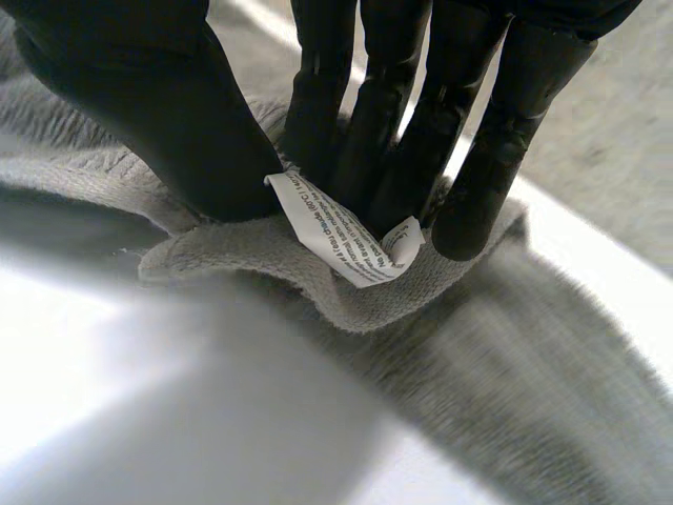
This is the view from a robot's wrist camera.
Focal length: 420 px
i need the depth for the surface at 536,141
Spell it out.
five hundred eighty-six millimetres
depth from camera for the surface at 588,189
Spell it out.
five hundred sixty-one millimetres
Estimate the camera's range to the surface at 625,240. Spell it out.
five hundred forty-six millimetres
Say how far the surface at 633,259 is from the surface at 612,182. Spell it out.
one hundred four millimetres
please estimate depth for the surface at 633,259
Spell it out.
five hundred twenty-six millimetres
